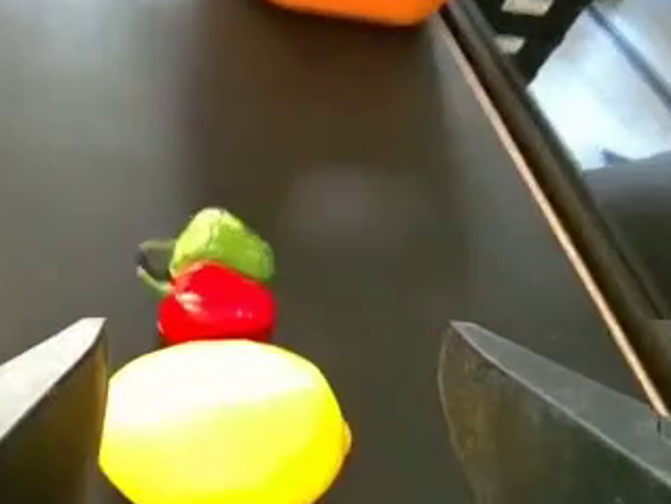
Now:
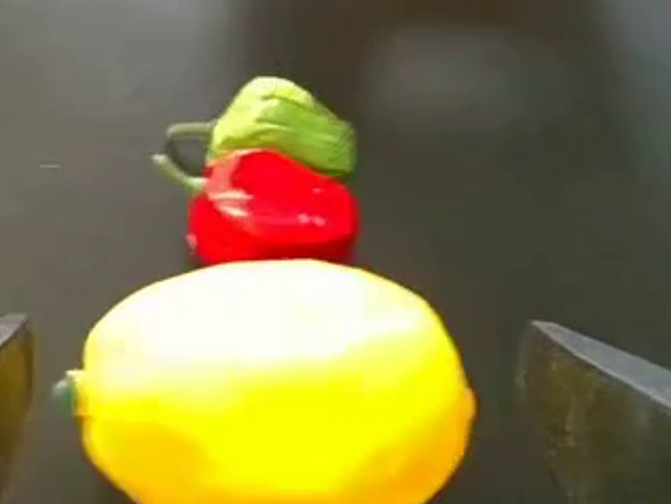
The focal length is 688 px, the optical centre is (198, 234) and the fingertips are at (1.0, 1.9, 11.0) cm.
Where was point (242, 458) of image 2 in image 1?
[202, 466]
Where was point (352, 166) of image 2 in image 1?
[271, 274]
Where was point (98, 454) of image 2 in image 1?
[105, 468]
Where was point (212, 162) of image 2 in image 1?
[175, 272]
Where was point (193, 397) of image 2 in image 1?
[172, 428]
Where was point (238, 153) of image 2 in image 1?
[194, 267]
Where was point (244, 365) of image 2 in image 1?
[205, 409]
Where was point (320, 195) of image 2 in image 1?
[250, 296]
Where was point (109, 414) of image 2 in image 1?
[114, 441]
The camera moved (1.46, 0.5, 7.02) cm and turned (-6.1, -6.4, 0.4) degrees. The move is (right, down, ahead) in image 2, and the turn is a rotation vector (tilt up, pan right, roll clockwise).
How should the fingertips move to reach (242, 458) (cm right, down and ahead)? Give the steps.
Same point in image 1: (202, 466)
Lens distortion: small
Corrected for the turn = (202, 466) rotated by (6.1, 6.4, -0.4) degrees = (279, 388)
Shift in y = 388 - 458 = -70 px
Pixels from centre = 388 - 234 = 154 px
Depth = (focal length × move down - pixels from centre × move ahead) / shift = (688 × 0.5 - 154 × 7.02) / (-70) = (344 - 1081.08) / (-70) = -737.08 / (-70) = 10.5 cm
Right of the camera = (x - centre x) × depth / focal length = (242 - 198) × 10.5 / 688 = 0.7 cm
Down from the camera = (y - centre y) × depth / focal length = (458 - 234) × 10.5 / 688 = 3.4 cm
Offset = (right, down, depth) - fingertips = (0.7, 3.4, 10.5) - (1.0, 1.9, 11.0) = (-0.3, 1.5, -0.5) cm
Between the fingers? maybe
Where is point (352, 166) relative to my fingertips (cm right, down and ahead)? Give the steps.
Same point in image 1: (271, 274)
Lens distortion: small
Corrected for the turn = (271, 274) rotated by (6.1, 6.4, -0.4) degrees = (350, 200)
Shift in y = 200 - 166 = 34 px
Pixels from centre = 200 - 234 = -34 px
Depth = (focal length × move down - pixels from centre × move ahead) / shift = (688 × 0.5 - (-34) × 7.02) / 34 = (344 - (-238.68)) / 34 = 582.68 / 34 = 17.1 cm
Right of the camera = (x - centre x) × depth / focal length = (352 - 198) × 17.1 / 688 = 3.8 cm
Down from the camera = (y - centre y) × depth / focal length = (166 - 234) × 17.1 / 688 = -1.7 cm
Offset = (right, down, depth) - fingertips = (3.8, -1.7, 17.1) - (1.0, 1.9, 11.0) = (2.8, -3.6, 6.1) cm
Between the fingers? no
